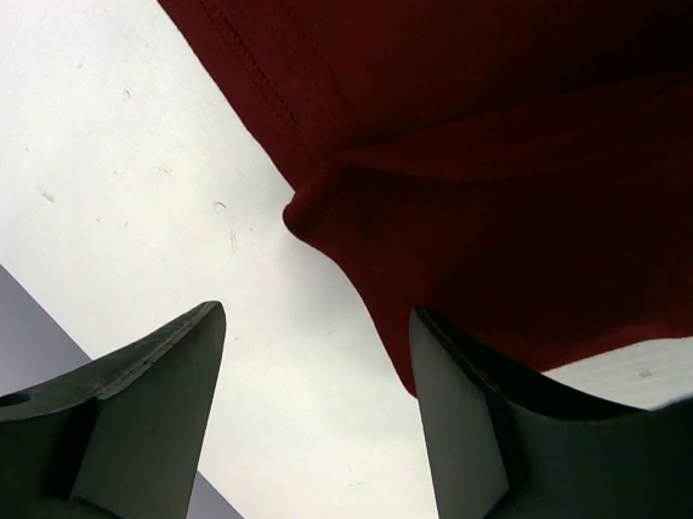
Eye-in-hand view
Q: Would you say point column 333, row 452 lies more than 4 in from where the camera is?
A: Yes
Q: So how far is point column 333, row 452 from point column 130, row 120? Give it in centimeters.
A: Estimated: 18.6 cm.
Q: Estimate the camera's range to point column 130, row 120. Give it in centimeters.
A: It's about 18.5 cm away.
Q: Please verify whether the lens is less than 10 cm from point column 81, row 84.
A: No
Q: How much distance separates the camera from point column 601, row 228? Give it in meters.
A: The depth is 0.121 m.
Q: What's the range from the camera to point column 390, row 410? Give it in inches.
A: 8.3 in or so.
